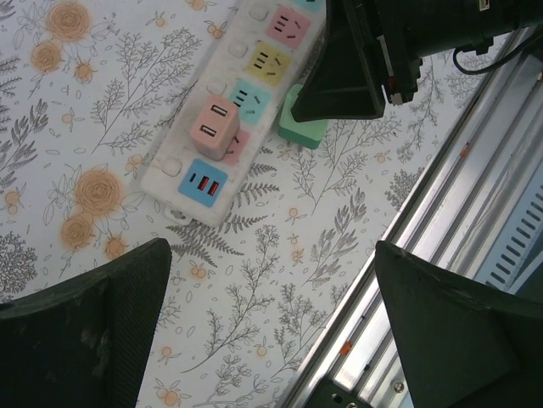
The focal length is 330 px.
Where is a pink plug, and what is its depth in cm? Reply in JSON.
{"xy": [215, 127], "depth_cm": 25.3}
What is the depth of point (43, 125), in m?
0.316
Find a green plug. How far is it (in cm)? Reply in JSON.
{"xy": [306, 133], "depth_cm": 29.9}
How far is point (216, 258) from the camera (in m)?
0.320
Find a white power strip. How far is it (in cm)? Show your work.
Position in the image: (260, 55)
Edges: (198, 80), (273, 120)
Size in pixels = √((273 - 198)² + (120 - 80)²) = 85 px
Physical size ≈ 7.7 cm
Depth = focal length · physical size / size in pixels = 330 · 7.7 / 85 = 29.9 cm
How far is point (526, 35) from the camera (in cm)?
36.7
